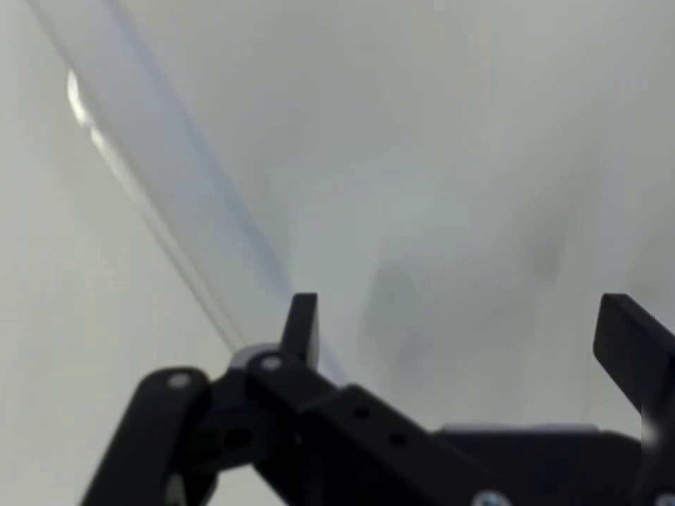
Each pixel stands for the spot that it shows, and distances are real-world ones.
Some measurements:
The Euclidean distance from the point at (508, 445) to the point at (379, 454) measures 2.6 cm.
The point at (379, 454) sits 8.0 cm from the camera.
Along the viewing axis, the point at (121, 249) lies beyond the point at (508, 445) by 16.9 cm.
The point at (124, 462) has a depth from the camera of 8.6 cm.
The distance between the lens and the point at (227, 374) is 11.9 cm.
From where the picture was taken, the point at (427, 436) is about 8.5 cm away.
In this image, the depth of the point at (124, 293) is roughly 26.5 cm.
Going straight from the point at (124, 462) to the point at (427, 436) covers 5.0 cm.
